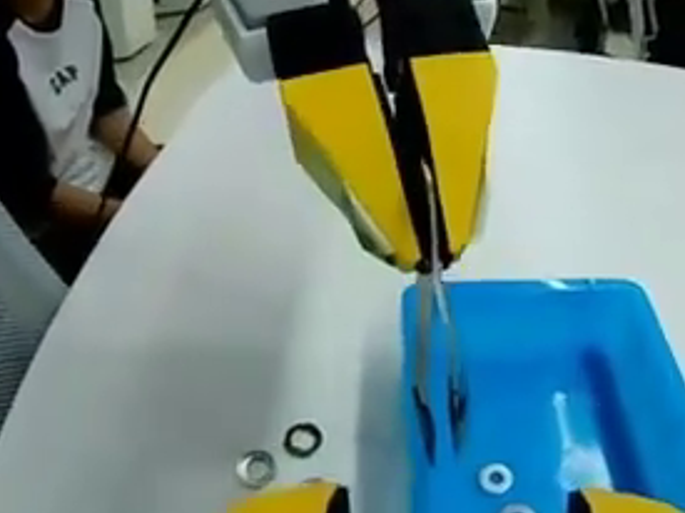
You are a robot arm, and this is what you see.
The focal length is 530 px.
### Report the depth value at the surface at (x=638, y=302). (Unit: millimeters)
228

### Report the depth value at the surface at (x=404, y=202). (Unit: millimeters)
108

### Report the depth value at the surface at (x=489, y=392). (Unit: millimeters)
257

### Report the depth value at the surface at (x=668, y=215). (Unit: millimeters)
363

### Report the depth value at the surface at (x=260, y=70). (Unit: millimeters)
130

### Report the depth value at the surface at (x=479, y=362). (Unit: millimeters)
269

